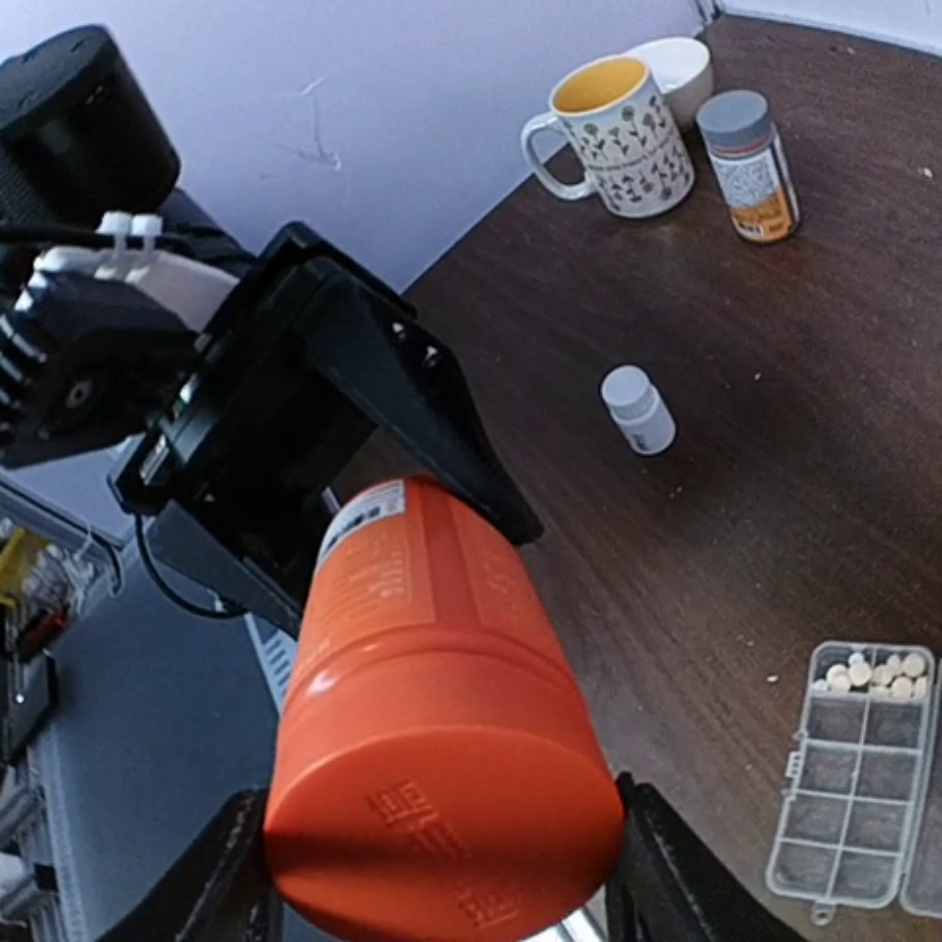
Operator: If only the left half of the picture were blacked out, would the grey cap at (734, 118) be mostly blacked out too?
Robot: No
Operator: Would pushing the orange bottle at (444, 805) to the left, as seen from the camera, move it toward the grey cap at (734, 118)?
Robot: No
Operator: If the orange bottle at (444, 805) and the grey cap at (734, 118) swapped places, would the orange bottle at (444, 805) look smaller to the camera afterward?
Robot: Yes
